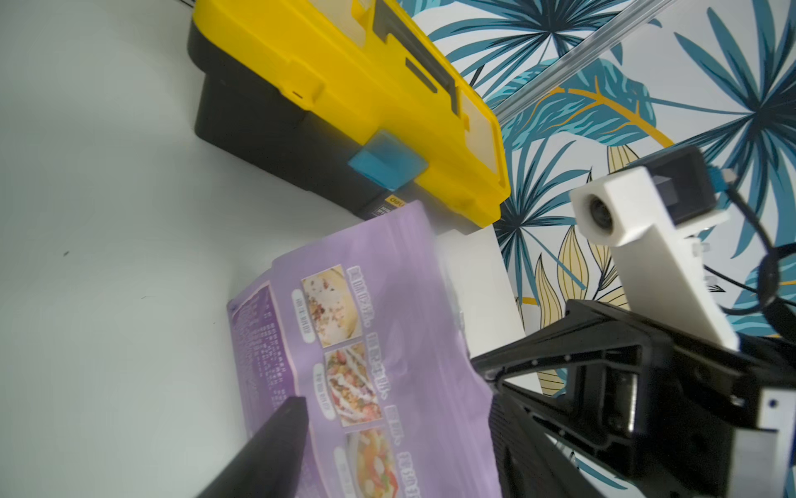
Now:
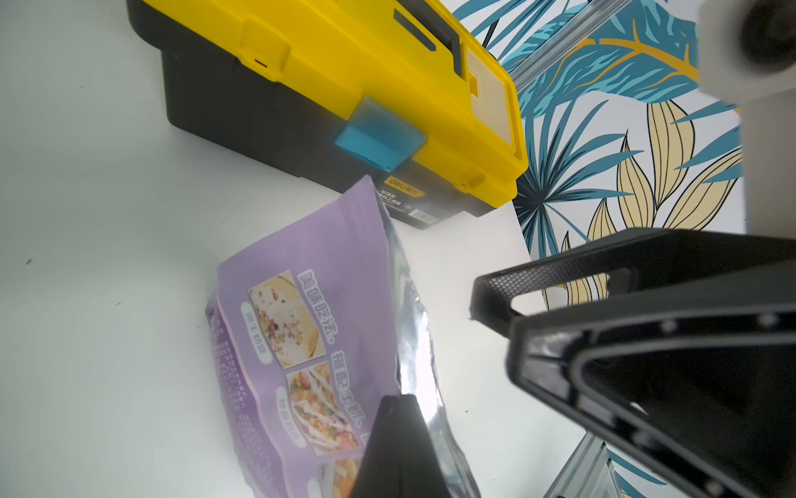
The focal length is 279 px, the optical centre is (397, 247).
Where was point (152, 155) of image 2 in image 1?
[178, 163]
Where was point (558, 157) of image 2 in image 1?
[533, 186]
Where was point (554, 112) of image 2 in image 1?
[529, 147]
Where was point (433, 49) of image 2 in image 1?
[435, 91]
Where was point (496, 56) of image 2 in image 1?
[481, 95]
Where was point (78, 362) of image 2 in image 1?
[105, 350]
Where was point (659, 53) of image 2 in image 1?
[616, 105]
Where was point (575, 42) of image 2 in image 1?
[548, 89]
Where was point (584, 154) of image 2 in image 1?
[555, 185]
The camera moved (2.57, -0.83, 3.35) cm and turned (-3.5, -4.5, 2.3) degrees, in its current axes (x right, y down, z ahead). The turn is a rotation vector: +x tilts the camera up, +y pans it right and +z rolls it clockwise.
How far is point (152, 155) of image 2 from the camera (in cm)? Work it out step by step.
Match in image 1: (178, 163)
Lens distortion: small
Corrected for the turn = (178, 163) rotated by (3.5, 4.5, -2.3) degrees = (204, 158)
Disparity in x = 204 - 152 = 52 px
Pixels from centre = 204 - 397 = -193 px
Depth = (focal length · move right - pixels from centre · move ahead) / disparity = (279 · 2.57 - (-193) · 3.35) / 52 = (717.03 - (-646.55)) / 52 = 1363.58 / 52 = 26.2 cm
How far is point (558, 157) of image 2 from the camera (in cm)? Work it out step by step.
Match in image 1: (533, 186)
Lens distortion: small
Corrected for the turn = (533, 186) rotated by (3.5, 4.5, -2.3) degrees = (561, 159)
Disparity in x = 561 - 558 = 3 px, too small to triangulate
Estimated depth ≈ 62.4 cm
